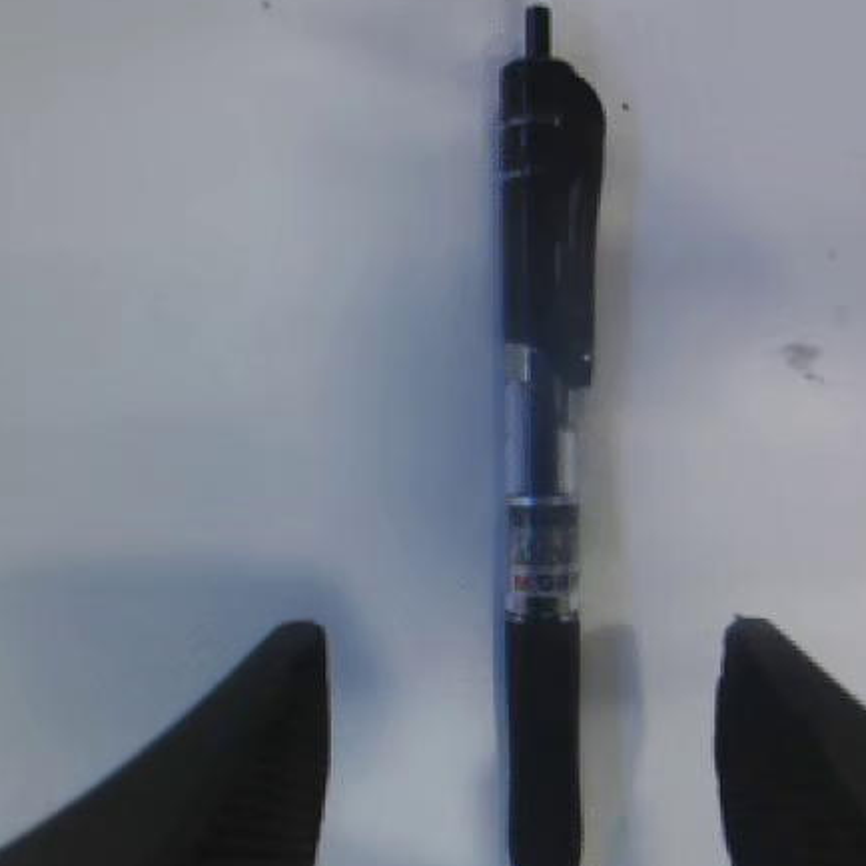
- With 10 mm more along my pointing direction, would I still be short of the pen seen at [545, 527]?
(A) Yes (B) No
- (A)
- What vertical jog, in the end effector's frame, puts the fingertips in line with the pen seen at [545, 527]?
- up 9 mm
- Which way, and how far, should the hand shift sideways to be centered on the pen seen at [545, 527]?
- right 3 mm
